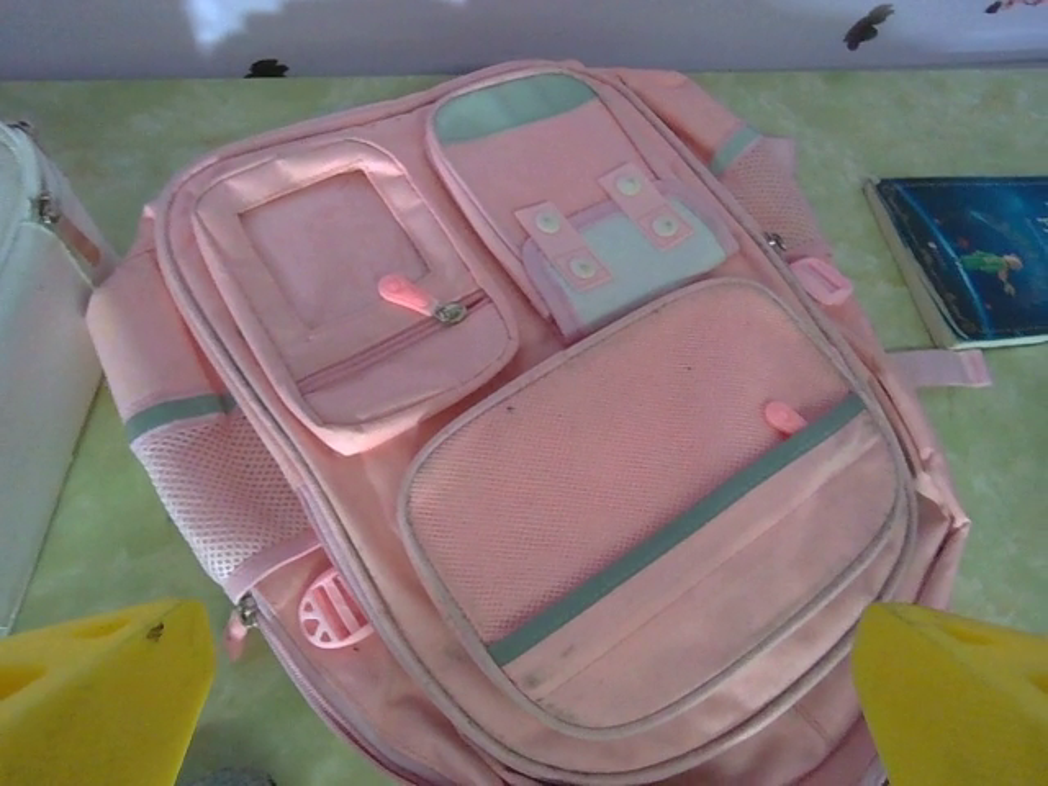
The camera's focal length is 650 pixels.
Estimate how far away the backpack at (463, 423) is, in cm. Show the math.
Physical size ≈ 38.7 cm
Edges: (125, 423), (927, 423)
Size in the image = 927 - 125 = 802 px
Distance from the camera = focal length * physical size / size in the image = 650 * 38.7 / 802 = 31.4 cm
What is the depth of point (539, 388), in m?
0.297
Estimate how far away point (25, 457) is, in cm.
27.4
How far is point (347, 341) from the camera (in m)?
0.308
